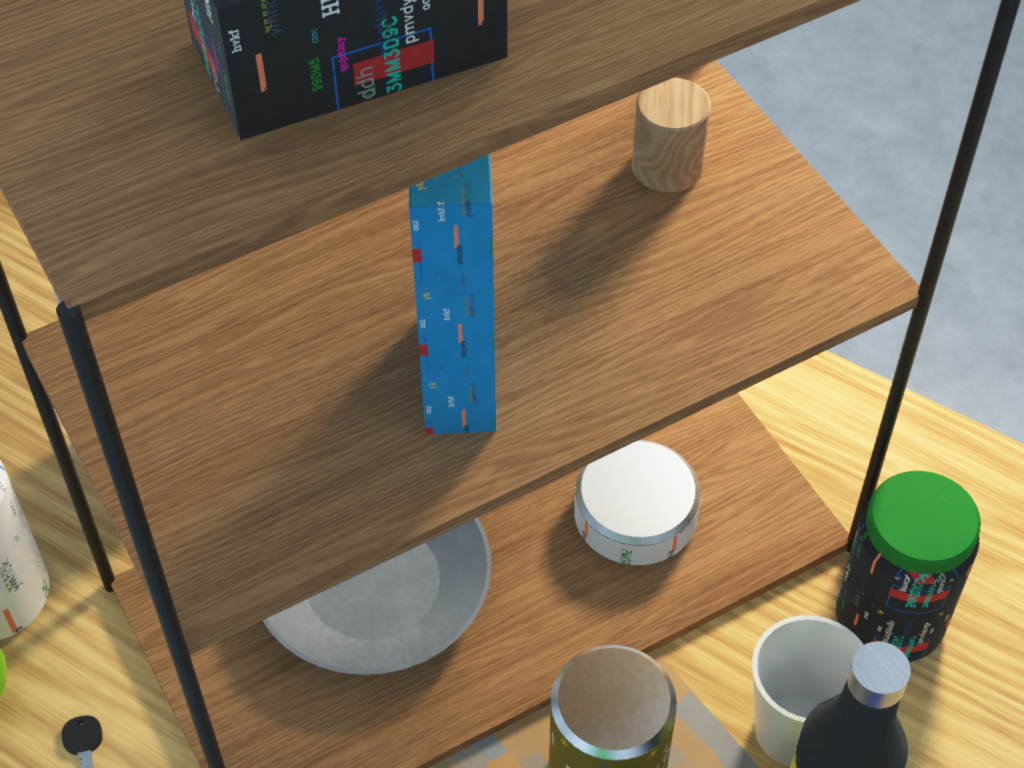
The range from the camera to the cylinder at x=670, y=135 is 1022mm.
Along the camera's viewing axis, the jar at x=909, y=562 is 1089mm out.
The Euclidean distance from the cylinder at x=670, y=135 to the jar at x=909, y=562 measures 299mm.
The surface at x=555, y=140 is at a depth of 1087mm.
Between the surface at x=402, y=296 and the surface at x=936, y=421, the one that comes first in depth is the surface at x=402, y=296.
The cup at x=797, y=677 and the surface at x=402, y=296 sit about 370mm from each other.
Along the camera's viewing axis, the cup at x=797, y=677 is 1157mm out.
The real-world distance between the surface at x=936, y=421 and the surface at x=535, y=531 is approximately 308mm.
